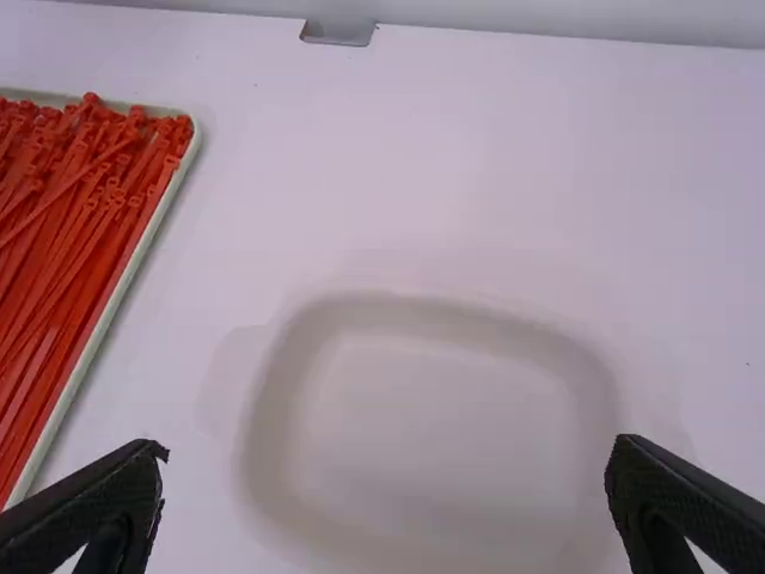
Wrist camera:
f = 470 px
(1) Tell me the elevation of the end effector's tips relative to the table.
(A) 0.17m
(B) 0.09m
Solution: A
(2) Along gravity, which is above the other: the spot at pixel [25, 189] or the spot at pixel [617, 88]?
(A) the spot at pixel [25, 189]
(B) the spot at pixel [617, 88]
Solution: A
